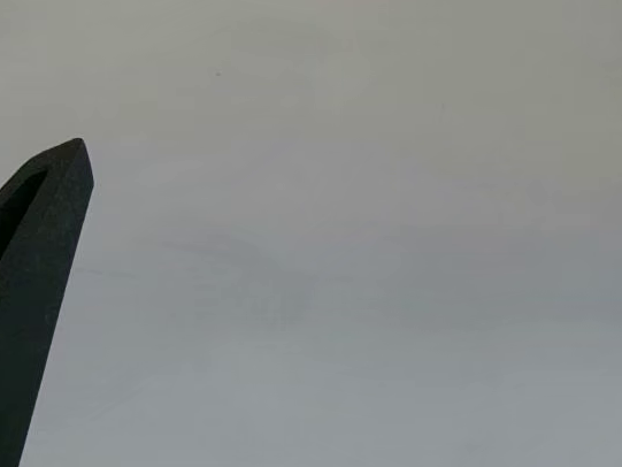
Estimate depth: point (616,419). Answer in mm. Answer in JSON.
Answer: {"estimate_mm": 353}
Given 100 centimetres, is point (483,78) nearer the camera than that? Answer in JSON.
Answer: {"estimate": true}
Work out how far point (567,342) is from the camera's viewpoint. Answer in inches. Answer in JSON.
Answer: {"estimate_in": 15.1}
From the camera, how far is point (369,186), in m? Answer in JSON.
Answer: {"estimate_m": 0.464}
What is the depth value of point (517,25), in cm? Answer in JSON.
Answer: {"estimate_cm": 61.7}
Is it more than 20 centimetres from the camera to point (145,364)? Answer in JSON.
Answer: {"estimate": true}
